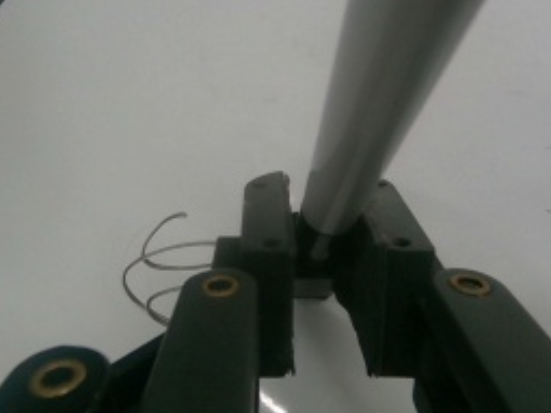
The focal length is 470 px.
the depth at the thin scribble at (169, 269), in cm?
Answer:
13.8 cm.
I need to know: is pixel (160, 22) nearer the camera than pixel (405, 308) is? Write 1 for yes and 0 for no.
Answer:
0
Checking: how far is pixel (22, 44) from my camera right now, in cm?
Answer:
20.0 cm.
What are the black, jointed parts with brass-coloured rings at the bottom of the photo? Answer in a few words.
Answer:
robot gripper fingers
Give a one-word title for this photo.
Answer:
Scribbling
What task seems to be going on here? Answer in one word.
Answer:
drawing
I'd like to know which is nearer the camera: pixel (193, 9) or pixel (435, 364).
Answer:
Pixel (435, 364).
